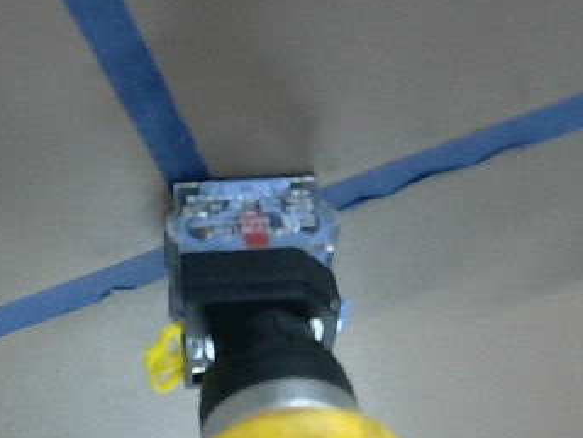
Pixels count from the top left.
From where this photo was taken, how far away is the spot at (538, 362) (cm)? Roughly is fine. 25cm
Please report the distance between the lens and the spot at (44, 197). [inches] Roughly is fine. 7in
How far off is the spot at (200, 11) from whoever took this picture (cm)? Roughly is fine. 15cm
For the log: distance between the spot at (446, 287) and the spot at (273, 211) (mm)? 68mm
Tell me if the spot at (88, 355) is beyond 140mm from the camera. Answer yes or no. yes
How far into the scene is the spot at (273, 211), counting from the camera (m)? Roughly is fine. 0.17m
